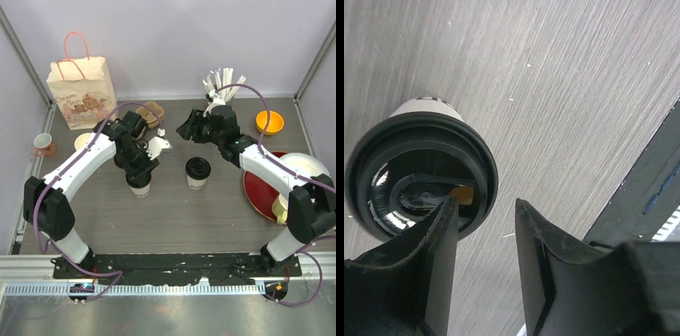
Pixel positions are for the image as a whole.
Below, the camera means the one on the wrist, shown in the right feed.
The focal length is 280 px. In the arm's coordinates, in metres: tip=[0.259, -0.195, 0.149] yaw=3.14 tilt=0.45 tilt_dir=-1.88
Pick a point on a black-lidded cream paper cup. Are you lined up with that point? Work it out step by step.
Black-lidded cream paper cup: at (418, 168)
Going straight down, the gripper lands at: (482, 190)
Error right in the picture ≈ -0.036 m
Error up in the picture ≈ 0.014 m
Picture right, in the arm's axes = (cos(yaw), sin(yaw)) = (cos(3.14), sin(3.14)) = (-1.000, 0.002)
Picture up, in the arm's axes = (-sin(yaw), cos(yaw)) = (-0.002, -1.000)
Move = error right * picture right + error up * picture up = -0.036 * (-1.000, 0.002) + 0.014 * (-0.002, -1.000) = (0.036, -0.014) m
New position = tip + move = (0.259, -0.195) + (0.036, -0.014) = (0.295, -0.209) m
Length of the move = sqrt(0.036^2 + (-0.014)^2) = 0.039 m
Lined up (within 0.02 m)? 0.039 >= 0.02, so no
